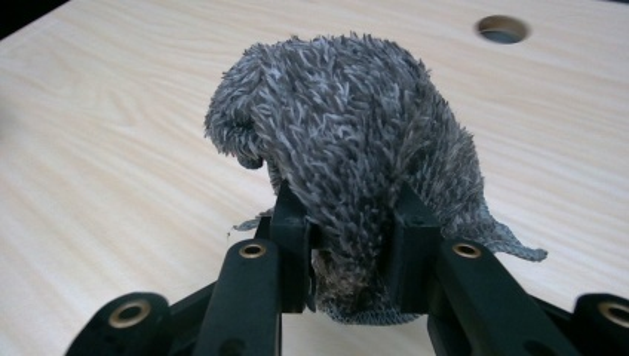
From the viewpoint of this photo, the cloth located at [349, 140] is 7.1 cm away.
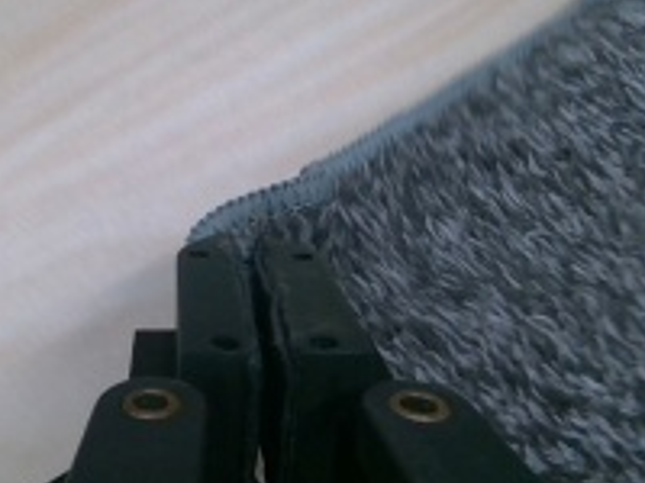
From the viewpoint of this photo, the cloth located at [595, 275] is 15.3 cm away.
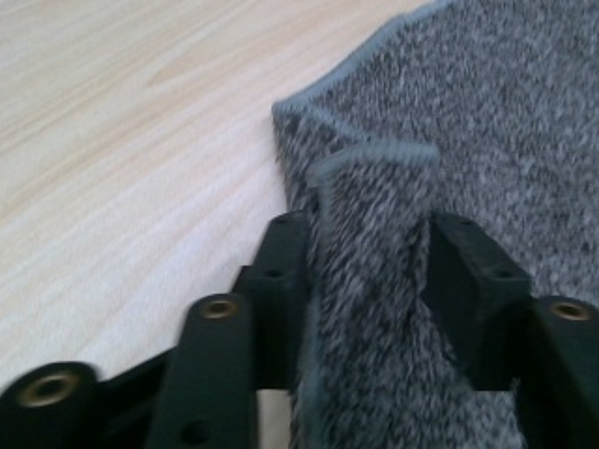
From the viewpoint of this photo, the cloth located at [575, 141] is 14.2 cm away.
